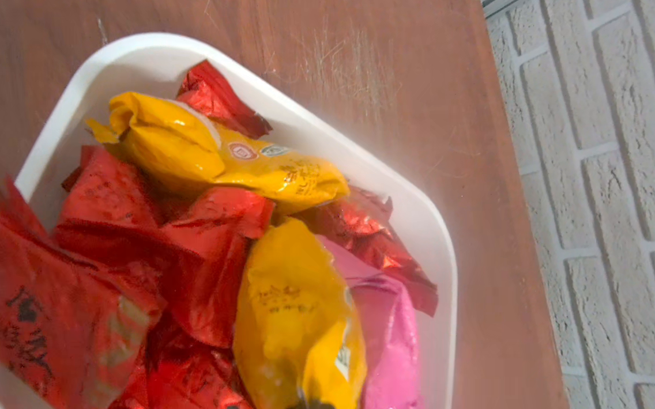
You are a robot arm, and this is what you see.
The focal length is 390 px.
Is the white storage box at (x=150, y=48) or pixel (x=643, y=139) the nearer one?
The white storage box at (x=150, y=48).
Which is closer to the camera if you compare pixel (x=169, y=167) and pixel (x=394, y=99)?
Pixel (x=169, y=167).
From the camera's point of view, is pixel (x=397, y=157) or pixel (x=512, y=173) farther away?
Pixel (x=512, y=173).
